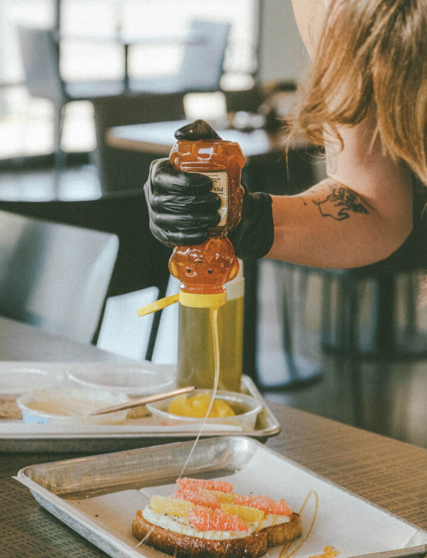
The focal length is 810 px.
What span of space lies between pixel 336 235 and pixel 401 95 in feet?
0.95

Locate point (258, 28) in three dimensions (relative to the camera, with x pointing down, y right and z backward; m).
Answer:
(-2.18, 0.39, -7.03)

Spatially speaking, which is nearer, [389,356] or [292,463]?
[292,463]

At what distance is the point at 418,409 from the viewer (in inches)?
110

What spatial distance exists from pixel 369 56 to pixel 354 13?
0.06 m

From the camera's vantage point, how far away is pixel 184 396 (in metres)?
1.05

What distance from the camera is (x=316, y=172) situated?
3.23m

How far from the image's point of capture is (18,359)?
1288mm

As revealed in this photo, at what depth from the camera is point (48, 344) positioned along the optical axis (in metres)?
1.37

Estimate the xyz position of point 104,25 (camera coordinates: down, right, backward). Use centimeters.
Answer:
(-202, -87, -642)

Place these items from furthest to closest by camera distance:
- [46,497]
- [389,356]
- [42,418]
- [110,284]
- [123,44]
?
[123,44]
[389,356]
[110,284]
[42,418]
[46,497]

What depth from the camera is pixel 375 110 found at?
119 cm

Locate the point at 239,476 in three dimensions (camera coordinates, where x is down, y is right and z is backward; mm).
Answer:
(225, 30, -916)

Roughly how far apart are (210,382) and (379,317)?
8.00ft

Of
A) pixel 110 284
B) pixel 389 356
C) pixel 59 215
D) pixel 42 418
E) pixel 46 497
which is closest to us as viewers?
pixel 46 497

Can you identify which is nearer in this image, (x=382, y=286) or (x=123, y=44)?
(x=382, y=286)

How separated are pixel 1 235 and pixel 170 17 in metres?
5.18

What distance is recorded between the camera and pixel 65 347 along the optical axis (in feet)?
4.46

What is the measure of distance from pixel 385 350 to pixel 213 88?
3272 millimetres

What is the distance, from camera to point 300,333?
363 centimetres

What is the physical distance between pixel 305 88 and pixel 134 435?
1.82ft

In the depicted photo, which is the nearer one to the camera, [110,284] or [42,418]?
[42,418]

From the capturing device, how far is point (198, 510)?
2.44 feet
